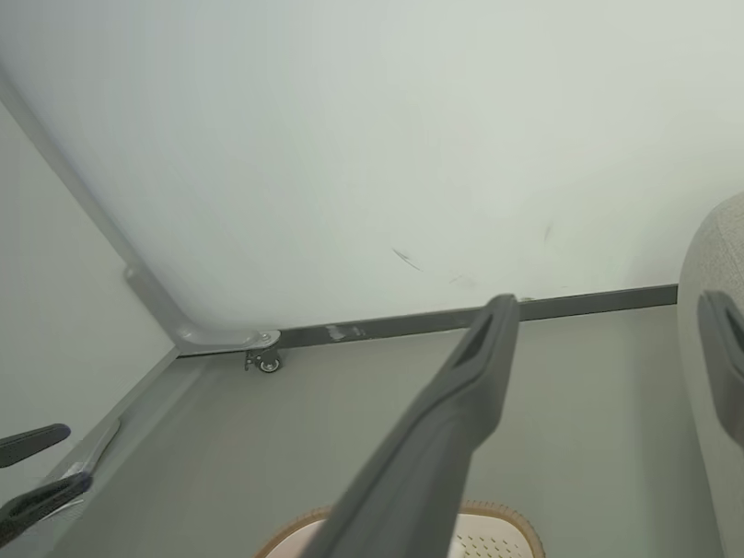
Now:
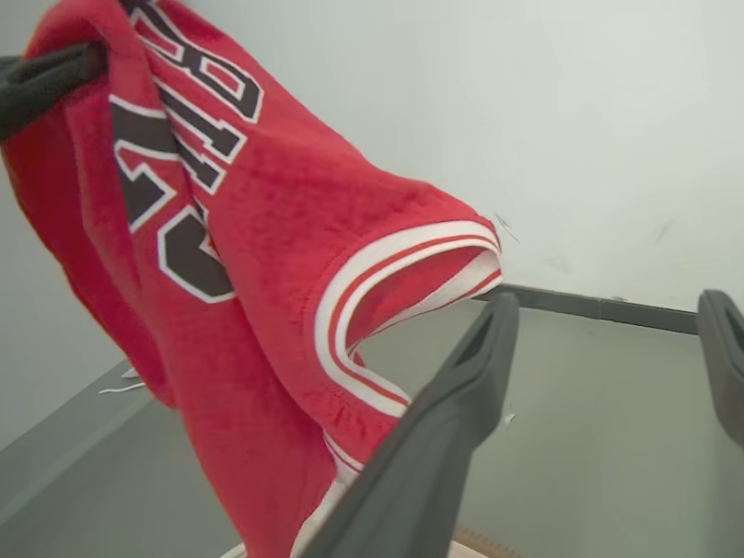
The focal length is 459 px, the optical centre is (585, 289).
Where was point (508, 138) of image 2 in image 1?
[390, 179]
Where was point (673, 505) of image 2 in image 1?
[607, 450]
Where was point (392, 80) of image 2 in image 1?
[268, 148]
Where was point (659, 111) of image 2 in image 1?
[515, 132]
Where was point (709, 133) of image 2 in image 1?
[559, 142]
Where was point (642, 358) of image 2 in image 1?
[556, 345]
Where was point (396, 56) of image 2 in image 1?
[267, 126]
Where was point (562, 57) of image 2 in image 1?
[422, 102]
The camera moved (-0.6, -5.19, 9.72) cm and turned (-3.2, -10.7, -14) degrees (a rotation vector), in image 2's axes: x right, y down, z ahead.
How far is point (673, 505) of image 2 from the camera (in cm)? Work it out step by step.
Same point in image 1: (607, 450)
Lens distortion: small
With the camera's turn undone = (607, 450) rotated by (3.2, 10.7, 14) degrees = (656, 436)
Disparity in y = 436 − 505 = -69 px
Pixels from centre = 436 − 289 = 147 px
Depth = (focal length × move down − pixels from centre × move ahead) / disparity = (459 × (-5.19) − 147 × 9.72) / (-69) = (-2382.21 − 1428.84) / (-69) = -3811.05 / (-69) = 55.2 cm
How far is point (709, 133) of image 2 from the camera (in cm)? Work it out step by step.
Same point in image 1: (559, 142)
Lens distortion: small
With the camera's turn undone = (559, 142) rotated by (3.2, 10.7, 14) degrees = (686, 120)
Disparity in x = 686 − 709 = -23 px
Pixels from centre = 686 − 585 = 101 px
Depth = (focal length × move right − pixels from centre × move ahead) / disparity = (459 × (-0.6) − 101 × 9.72) / (-23) = (-275.4 − 981.72) / (-23) = -1257.12 / (-23) = 54.7 cm
